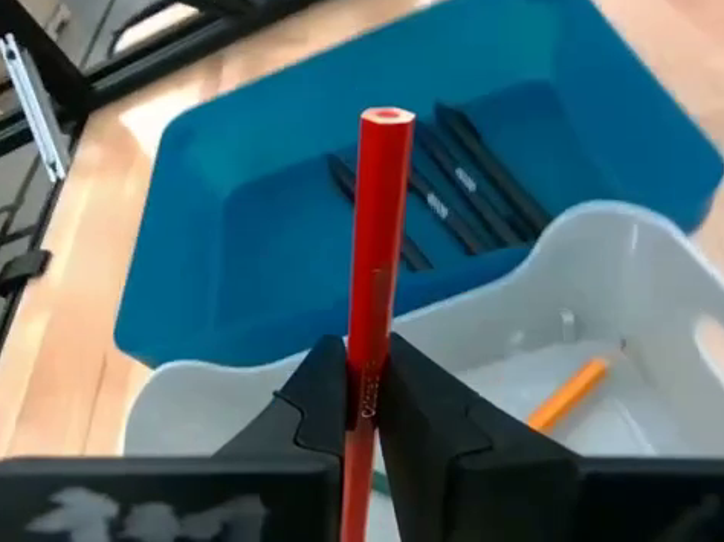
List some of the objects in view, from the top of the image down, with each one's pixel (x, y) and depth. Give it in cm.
- black pen: [452, 119], 30.7 cm
- black pen: [429, 142], 30.8 cm
- black pen: [341, 174], 32.0 cm
- black pen: [457, 226], 26.5 cm
- orange pencil: [561, 402], 18.9 cm

